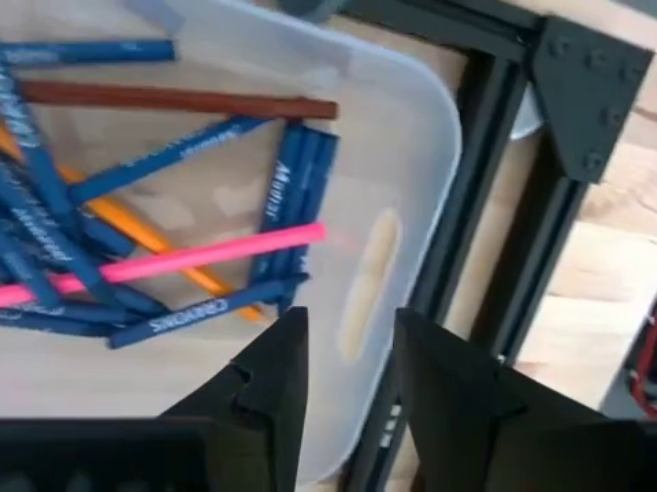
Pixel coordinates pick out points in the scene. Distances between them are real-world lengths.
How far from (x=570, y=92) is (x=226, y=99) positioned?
0.16 meters

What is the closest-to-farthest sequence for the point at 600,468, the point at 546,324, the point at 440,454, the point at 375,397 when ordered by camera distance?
the point at 600,468, the point at 440,454, the point at 375,397, the point at 546,324

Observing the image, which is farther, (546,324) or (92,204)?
(546,324)

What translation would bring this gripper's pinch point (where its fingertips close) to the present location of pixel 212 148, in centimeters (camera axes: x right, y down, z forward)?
(-5.5, -6.0, 7.4)

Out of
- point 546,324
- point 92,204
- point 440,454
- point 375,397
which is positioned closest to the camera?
point 440,454

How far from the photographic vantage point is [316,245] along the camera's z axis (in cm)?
21.4

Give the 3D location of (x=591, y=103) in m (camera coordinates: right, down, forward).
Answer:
(0.125, -0.068, 0.214)

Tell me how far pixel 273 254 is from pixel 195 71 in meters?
0.08

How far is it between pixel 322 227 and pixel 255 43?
78 mm

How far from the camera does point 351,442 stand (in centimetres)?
26.4

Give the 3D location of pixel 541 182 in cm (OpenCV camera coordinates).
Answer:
(10.9, -3.3, 23.1)

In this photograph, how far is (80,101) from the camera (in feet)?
0.48

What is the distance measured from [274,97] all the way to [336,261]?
8.5cm

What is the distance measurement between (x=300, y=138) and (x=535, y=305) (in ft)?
0.54

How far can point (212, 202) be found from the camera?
0.624ft

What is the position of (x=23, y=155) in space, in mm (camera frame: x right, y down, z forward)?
(-98, -29, 138)

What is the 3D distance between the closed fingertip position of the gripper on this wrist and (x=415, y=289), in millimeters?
129

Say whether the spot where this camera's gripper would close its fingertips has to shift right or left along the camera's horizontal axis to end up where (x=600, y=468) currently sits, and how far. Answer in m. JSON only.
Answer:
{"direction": "right", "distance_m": 0.019}

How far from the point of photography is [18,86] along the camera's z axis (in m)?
0.13

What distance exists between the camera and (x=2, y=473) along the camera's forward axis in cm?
3.5

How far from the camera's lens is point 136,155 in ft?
0.57

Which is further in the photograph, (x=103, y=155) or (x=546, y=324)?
(x=546, y=324)

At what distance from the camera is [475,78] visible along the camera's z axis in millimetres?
203

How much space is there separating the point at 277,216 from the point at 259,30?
0.07 metres

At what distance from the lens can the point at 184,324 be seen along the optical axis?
0.19m

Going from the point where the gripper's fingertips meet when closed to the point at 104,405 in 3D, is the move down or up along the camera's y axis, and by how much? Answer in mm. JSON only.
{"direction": "down", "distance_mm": 58}

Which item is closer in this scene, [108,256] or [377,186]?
[108,256]
